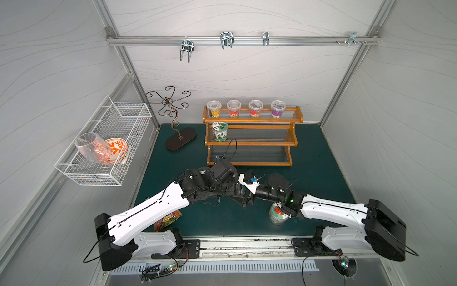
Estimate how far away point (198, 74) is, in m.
0.981
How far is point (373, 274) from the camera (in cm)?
70.7
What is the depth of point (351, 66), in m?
0.937
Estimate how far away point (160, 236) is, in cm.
58.6
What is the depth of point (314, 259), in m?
0.732
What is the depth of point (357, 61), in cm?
91.0
